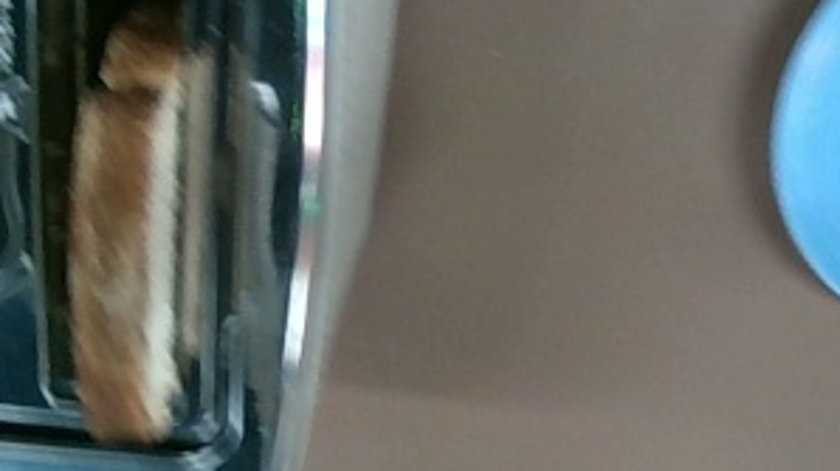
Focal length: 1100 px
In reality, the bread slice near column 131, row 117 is 2.3 cm wide.
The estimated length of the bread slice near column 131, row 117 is 10.2 cm.
